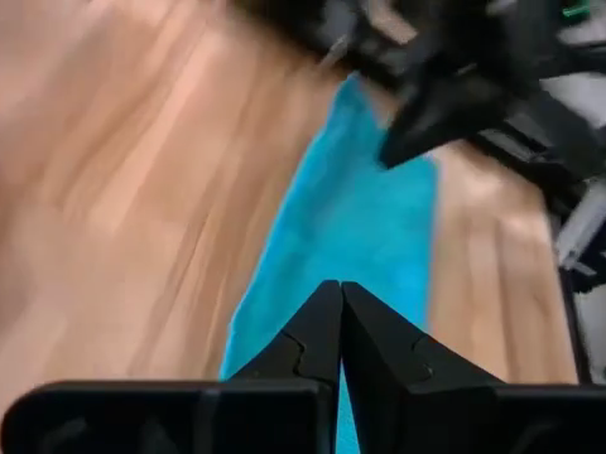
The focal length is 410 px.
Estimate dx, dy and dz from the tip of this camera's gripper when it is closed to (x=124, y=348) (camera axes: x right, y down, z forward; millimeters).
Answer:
(-99, 40, 91)

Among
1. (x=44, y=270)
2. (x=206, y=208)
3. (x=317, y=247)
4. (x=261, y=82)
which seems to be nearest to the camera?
(x=44, y=270)

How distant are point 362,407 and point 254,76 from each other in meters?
0.299

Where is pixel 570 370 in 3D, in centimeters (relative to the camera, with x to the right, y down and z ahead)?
(24.1, 12.9, 36.1)

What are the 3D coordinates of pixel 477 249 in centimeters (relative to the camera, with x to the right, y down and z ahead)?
(16.1, 2.0, 37.2)

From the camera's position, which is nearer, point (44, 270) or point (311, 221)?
point (44, 270)

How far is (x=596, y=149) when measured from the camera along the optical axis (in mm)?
240

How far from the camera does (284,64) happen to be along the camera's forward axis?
35.3 cm

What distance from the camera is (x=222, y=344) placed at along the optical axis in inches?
8.82

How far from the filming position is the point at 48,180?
0.714 ft

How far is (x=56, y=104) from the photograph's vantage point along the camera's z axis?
238mm

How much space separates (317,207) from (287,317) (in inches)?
3.48

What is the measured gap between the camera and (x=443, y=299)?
0.322 meters

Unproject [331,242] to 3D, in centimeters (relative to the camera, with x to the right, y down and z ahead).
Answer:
(2.0, 1.1, 29.1)

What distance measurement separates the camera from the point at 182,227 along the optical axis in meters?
0.243

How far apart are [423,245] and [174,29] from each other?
0.257 meters

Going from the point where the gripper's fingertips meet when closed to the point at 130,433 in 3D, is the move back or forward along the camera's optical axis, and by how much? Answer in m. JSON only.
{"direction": "back", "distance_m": 0.074}

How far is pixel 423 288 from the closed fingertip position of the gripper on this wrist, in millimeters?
222

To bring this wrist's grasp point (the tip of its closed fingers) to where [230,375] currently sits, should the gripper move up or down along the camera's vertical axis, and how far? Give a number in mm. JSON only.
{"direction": "down", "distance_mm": 59}

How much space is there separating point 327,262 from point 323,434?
0.246 meters

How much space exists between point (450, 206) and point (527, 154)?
0.157 meters

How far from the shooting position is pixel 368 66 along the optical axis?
39.5 cm

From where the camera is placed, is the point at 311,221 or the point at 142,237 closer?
the point at 142,237

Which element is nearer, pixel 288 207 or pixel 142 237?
pixel 142 237

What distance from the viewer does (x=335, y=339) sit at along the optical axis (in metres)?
0.072

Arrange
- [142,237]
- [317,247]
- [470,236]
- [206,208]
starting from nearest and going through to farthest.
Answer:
[142,237], [206,208], [317,247], [470,236]

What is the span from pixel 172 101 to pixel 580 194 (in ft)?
1.487
